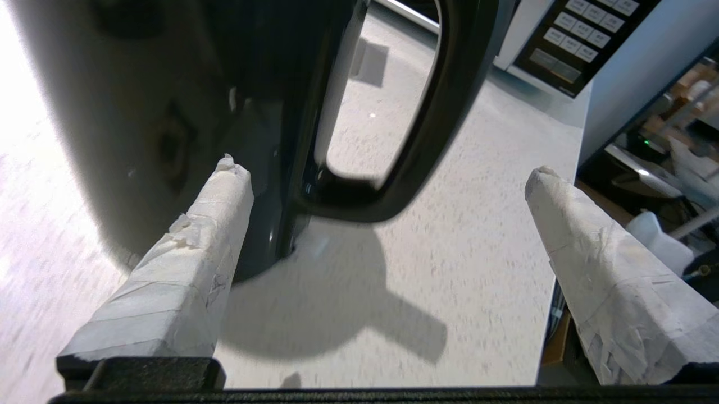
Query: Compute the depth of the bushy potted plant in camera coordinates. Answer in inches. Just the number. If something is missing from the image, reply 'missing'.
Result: missing
Query: Now find how far the surface at (182, 150) is from the surface at (155, 79). Answer in inches. Just the number.
Result: 1.3
Query: How far does the keypad appliance lie from the point of view of this shot? Answer in inches. Just the number. If something is missing from the image, reply 'missing'.
Result: 16.8
